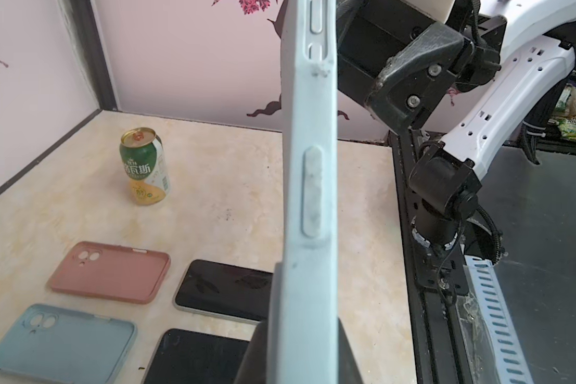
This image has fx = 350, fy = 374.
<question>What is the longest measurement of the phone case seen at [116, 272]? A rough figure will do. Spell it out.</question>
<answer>Fifteen centimetres</answer>
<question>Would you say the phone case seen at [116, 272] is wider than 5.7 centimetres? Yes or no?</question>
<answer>Yes</answer>
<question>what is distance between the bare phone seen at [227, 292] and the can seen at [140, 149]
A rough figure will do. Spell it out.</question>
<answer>Twenty-five centimetres</answer>
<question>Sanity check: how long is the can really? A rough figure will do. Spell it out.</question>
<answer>Twelve centimetres</answer>
